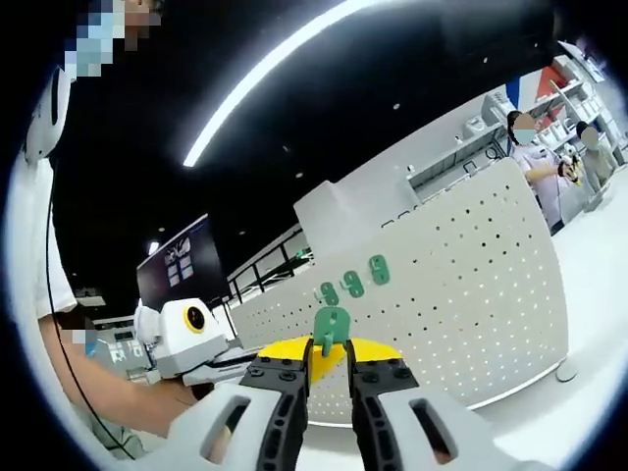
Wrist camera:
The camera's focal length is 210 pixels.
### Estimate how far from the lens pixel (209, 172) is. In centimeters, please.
213.1 centimeters.

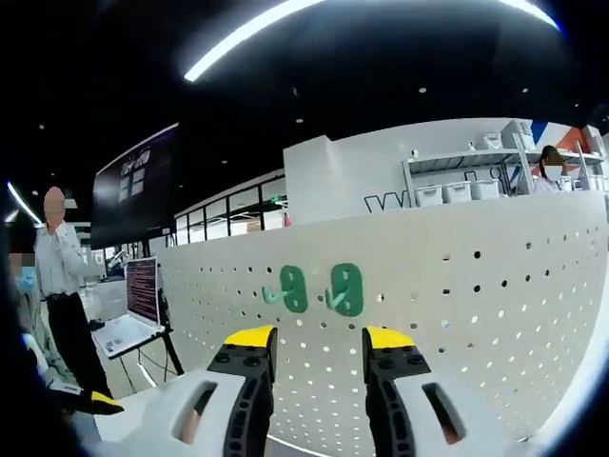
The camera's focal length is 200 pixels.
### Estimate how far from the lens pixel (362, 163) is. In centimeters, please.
258.1 centimeters.

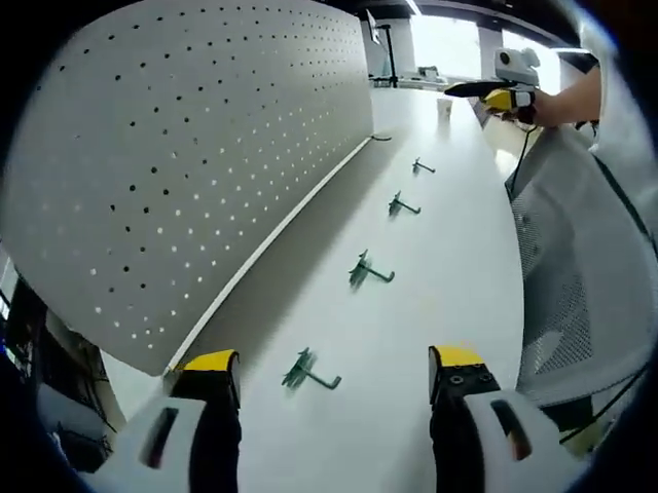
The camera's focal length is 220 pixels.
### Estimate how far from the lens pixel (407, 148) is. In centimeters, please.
47.6 centimeters.

